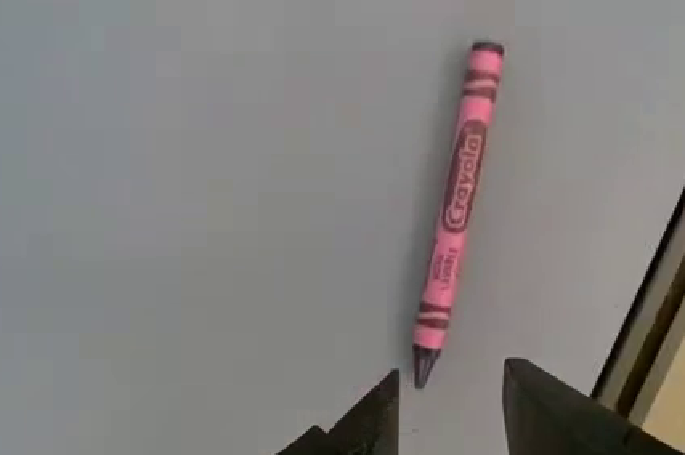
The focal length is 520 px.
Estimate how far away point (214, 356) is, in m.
0.141
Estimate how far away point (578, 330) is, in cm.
16.1
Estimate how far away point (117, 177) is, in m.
0.128
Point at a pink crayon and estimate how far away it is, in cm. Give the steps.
Pixel: (454, 202)
Edge pixels: (420, 387), (489, 42)
Apparent span = sqrt((489 - 420)**2 + (387 - 42)**2) = 352 px
Physical span ~ 9.4 cm
Distance from the camera = focal length * physical span / apparent span = 520 * 9.4 / 352 = 13.9 cm
